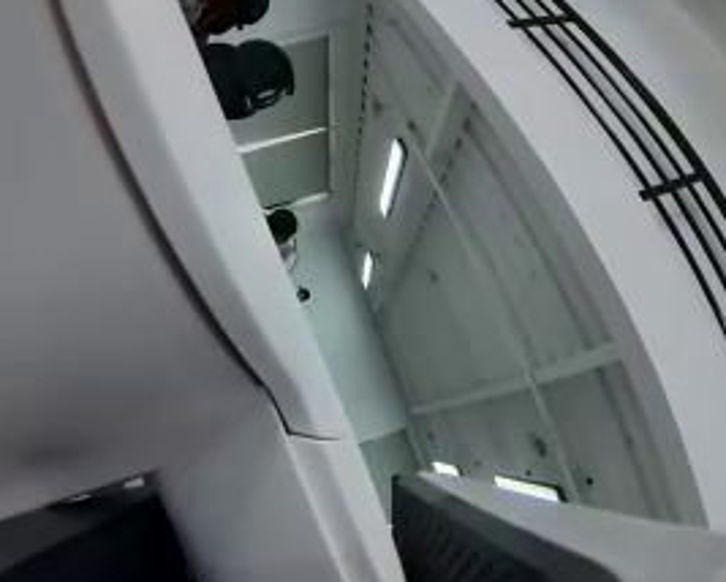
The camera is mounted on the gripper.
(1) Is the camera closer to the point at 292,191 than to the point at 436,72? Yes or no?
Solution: no
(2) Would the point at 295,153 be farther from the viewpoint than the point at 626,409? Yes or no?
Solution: yes
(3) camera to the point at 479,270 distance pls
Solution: roughly 3.41 meters
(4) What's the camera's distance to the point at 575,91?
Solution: roughly 2.51 meters
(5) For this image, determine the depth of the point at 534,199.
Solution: roughly 2.60 meters
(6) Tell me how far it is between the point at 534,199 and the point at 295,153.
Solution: roughly 3.86 meters
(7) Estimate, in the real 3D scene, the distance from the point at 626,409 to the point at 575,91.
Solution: roughly 2.05 meters
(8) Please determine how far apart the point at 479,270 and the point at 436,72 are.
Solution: roughly 1.66 meters
